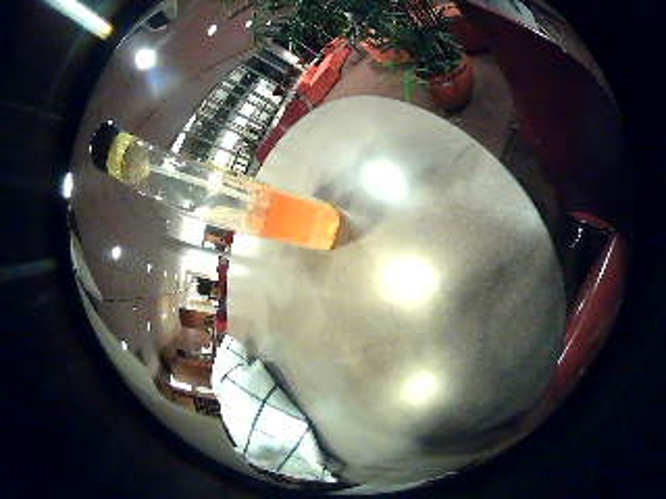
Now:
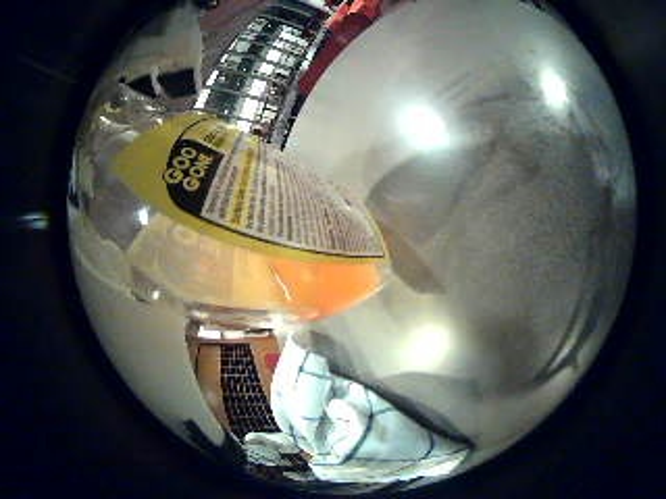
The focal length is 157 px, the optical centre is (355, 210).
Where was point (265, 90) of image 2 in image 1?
[238, 141]
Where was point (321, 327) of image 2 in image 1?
[248, 335]
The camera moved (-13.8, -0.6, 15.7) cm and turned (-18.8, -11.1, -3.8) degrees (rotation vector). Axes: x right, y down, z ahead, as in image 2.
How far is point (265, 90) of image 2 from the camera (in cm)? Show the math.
In image 1: (238, 141)
Lens distortion: too large to triangulate
Depth ≈ 337.5 cm
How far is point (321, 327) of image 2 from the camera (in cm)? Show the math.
In image 1: (248, 335)
Lens distortion: too large to triangulate
Depth ≈ 18.3 cm
